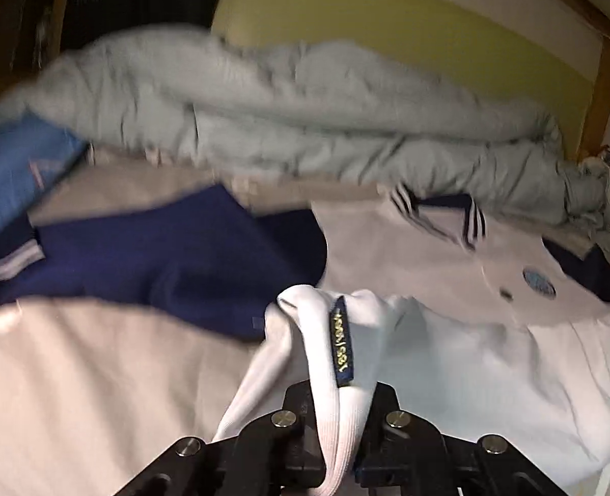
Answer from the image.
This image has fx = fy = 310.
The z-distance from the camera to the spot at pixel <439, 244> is 42.5 cm.
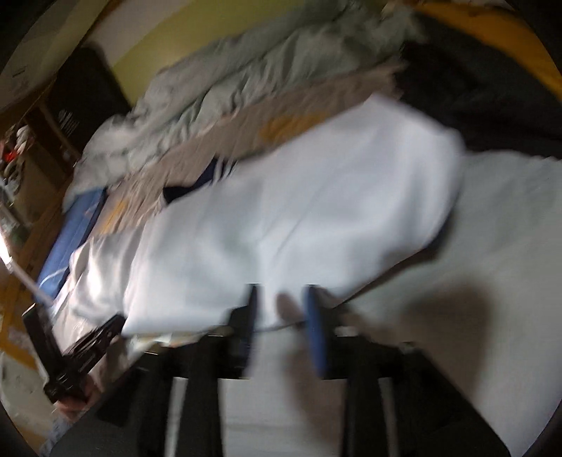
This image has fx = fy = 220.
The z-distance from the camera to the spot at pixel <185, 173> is 45.4 cm.
